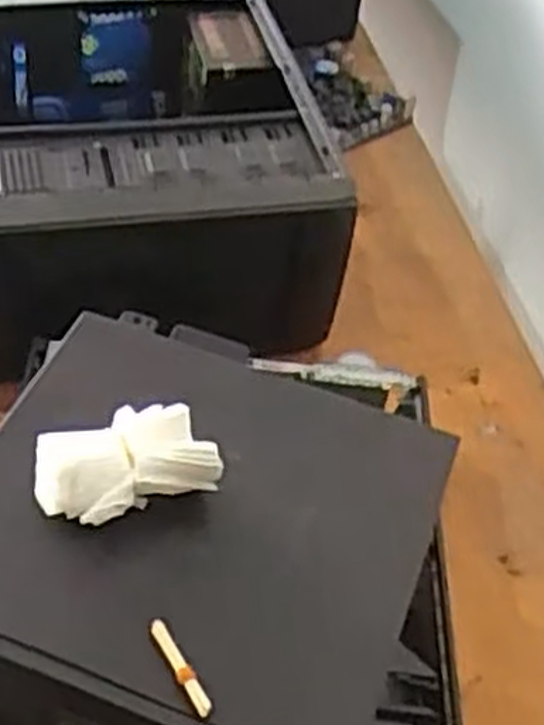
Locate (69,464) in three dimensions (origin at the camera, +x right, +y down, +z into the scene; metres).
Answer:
(-0.124, 0.063, 0.626)

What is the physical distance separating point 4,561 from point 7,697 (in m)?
0.082

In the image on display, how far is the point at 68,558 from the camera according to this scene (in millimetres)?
614

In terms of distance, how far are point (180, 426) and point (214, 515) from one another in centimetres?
6.2

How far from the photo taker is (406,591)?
2.105 feet

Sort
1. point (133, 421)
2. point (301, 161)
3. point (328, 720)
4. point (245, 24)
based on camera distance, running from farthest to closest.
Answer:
point (245, 24) > point (301, 161) > point (133, 421) > point (328, 720)

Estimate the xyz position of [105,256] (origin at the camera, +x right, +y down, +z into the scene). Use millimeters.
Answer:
(-153, -96, 948)

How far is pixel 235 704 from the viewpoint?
57.7 centimetres

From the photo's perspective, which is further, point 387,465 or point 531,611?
point 531,611

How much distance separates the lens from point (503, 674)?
831 mm

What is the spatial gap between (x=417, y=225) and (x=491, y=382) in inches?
12.28

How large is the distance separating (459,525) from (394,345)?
0.824 feet

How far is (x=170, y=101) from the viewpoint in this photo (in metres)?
1.263

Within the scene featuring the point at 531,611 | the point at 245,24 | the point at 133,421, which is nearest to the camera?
the point at 133,421

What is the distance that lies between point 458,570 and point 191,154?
45.8 centimetres

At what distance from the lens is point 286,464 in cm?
68.9

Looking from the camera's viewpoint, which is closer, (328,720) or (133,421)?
(328,720)

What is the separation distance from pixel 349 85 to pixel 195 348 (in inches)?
30.22

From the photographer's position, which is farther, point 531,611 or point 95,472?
point 531,611

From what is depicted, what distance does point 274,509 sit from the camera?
26.12 inches

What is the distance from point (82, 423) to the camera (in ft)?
2.177

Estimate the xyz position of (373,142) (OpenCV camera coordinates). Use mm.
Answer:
(126, -282, 1414)

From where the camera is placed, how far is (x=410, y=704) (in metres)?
0.692
